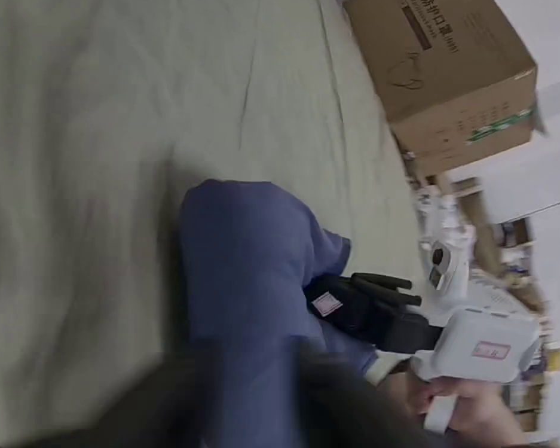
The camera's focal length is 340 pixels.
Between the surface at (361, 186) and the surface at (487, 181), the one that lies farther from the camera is the surface at (487, 181).
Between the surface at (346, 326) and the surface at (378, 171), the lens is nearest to the surface at (346, 326).
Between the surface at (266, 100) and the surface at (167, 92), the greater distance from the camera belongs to the surface at (266, 100).
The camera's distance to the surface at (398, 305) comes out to 26.7cm.
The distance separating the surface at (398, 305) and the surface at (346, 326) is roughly 4.9cm.
